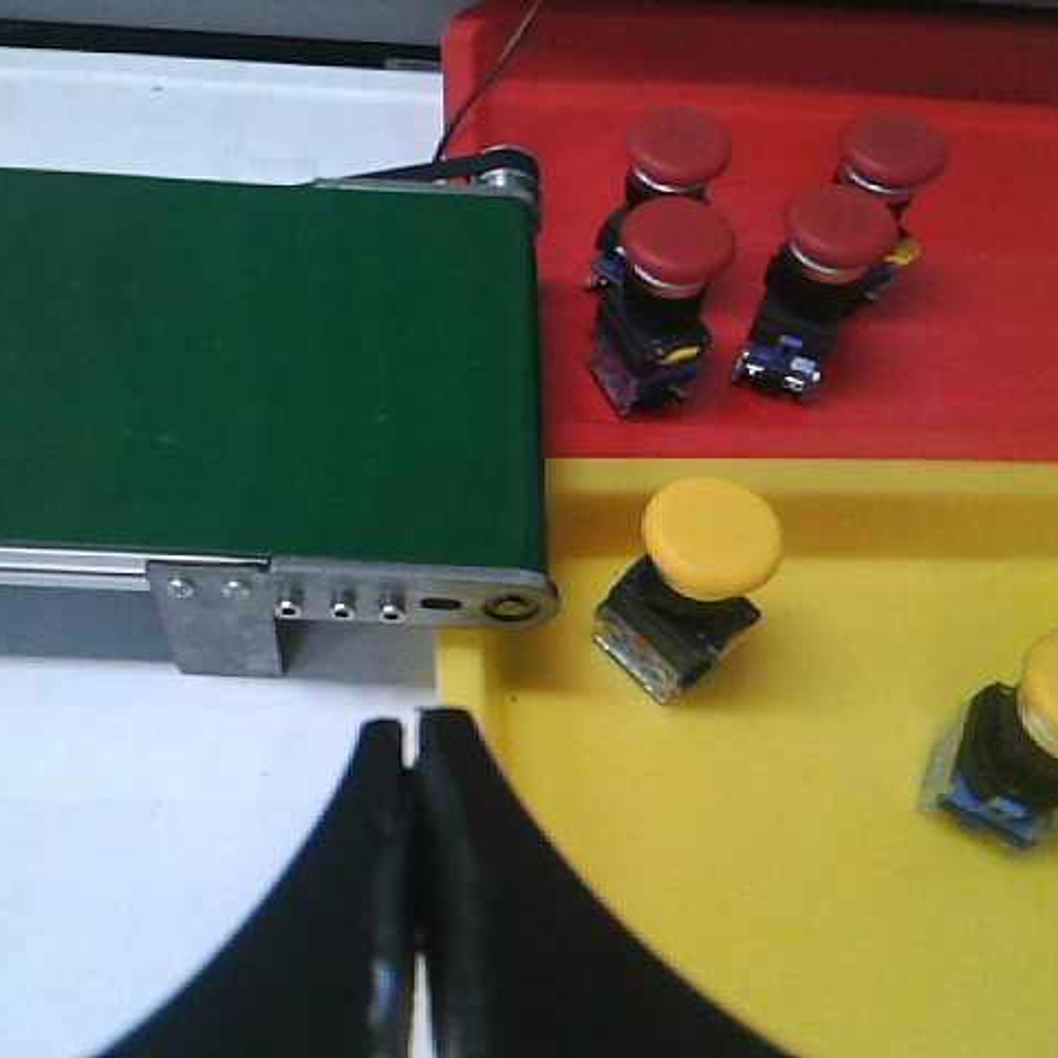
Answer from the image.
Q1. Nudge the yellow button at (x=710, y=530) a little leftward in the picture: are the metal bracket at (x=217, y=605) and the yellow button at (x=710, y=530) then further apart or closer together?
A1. Closer together

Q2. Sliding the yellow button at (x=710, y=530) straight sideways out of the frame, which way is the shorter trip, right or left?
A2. Right

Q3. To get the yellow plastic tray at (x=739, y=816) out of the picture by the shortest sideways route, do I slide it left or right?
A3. Right

